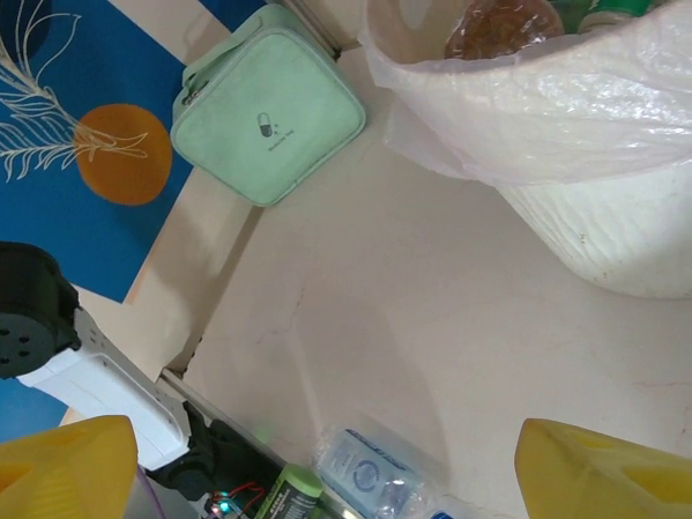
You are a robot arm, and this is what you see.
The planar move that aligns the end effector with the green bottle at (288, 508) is 3.8 cm to the left and 36.1 cm down.
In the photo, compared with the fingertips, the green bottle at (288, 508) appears lower.
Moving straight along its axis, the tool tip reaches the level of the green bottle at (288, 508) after 24.8 cm.
